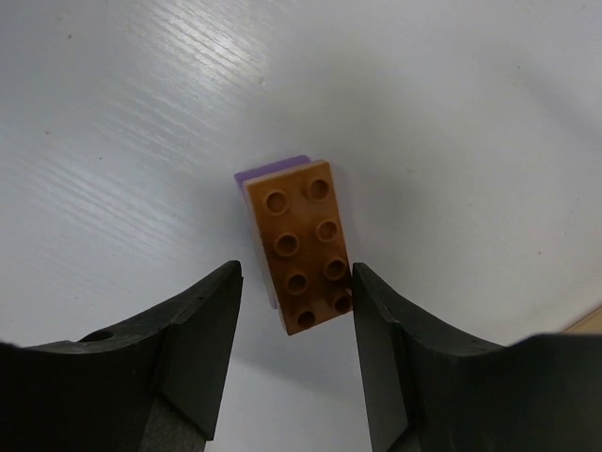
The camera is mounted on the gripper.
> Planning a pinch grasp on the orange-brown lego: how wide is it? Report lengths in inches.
1.2 in
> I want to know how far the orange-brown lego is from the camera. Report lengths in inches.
5.3 in
